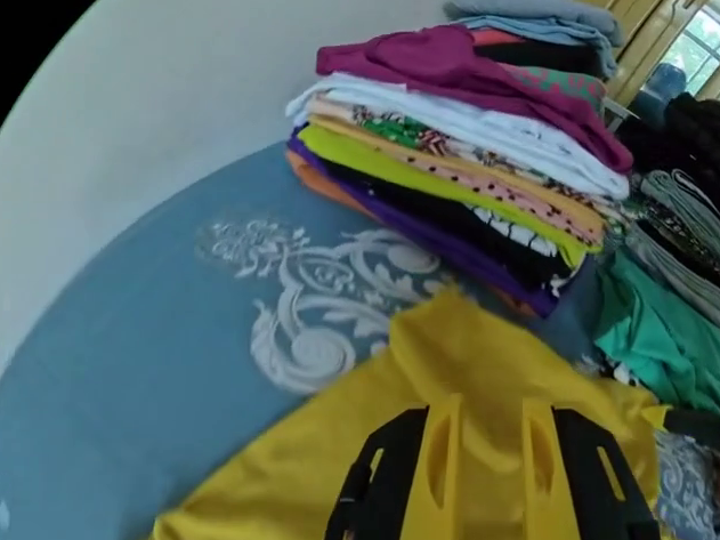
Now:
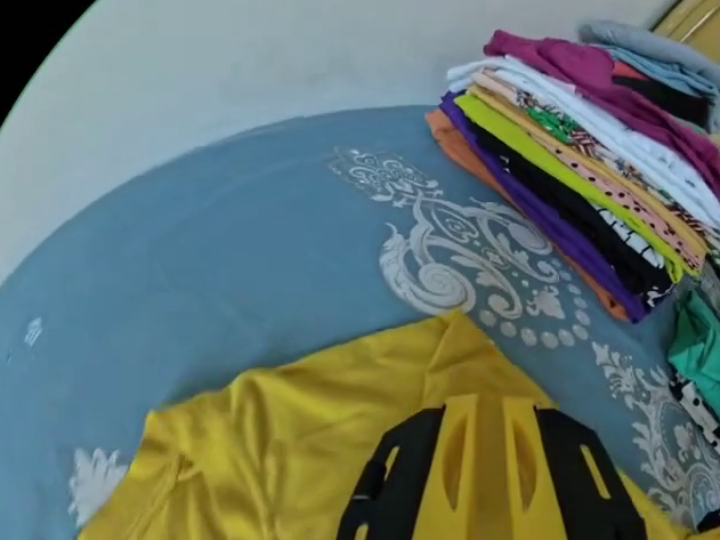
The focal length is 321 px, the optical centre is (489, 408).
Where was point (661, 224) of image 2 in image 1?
[542, 206]
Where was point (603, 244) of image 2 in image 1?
[487, 245]
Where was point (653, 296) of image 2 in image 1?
[556, 285]
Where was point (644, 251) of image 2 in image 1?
[531, 242]
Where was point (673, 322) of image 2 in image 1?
[598, 294]
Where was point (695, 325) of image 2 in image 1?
[620, 295]
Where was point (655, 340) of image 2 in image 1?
[577, 325]
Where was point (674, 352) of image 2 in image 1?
[600, 333]
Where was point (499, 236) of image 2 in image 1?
[377, 269]
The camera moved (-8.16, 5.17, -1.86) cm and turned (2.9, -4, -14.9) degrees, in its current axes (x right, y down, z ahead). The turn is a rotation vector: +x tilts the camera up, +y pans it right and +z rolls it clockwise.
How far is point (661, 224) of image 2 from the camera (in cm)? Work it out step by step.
Match in image 1: (542, 206)
Lens distortion: too large to triangulate
Estimated depth ≈ 33.0 cm
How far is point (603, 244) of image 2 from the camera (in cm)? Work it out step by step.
Match in image 1: (487, 245)
Lens distortion: too large to triangulate
Estimated depth ≈ 38.0 cm
